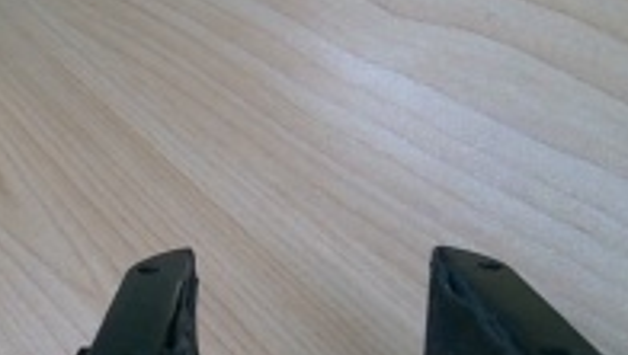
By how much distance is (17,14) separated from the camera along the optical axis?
9.09 inches

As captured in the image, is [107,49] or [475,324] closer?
[475,324]

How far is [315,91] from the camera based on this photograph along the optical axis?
0.615ft

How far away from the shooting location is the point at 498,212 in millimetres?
160

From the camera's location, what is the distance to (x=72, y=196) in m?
0.190

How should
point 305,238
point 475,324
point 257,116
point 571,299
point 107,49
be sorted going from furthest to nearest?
point 107,49 > point 257,116 > point 305,238 > point 571,299 > point 475,324

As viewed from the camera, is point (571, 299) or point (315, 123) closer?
point (571, 299)

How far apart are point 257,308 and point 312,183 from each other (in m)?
0.034

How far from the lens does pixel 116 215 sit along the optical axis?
18.3 cm

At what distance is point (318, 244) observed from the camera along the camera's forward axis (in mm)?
166

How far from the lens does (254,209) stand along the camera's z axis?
0.573ft

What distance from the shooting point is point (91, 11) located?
22.3cm

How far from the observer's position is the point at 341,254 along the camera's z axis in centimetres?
16.3

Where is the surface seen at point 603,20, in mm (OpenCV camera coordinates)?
(69, -37, 177)

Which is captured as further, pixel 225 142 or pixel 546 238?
pixel 225 142

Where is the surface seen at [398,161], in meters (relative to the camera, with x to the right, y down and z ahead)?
(0.020, -0.004, 0.172)

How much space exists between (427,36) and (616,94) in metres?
0.048

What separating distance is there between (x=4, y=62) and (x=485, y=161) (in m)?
0.153

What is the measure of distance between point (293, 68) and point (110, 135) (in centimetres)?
5.5

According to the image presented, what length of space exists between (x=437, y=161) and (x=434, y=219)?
15 mm

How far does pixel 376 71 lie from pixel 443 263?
0.319 ft

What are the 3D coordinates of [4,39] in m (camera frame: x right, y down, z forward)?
(-0.101, -0.045, 0.226)

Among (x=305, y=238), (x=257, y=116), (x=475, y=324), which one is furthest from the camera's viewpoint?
(x=257, y=116)
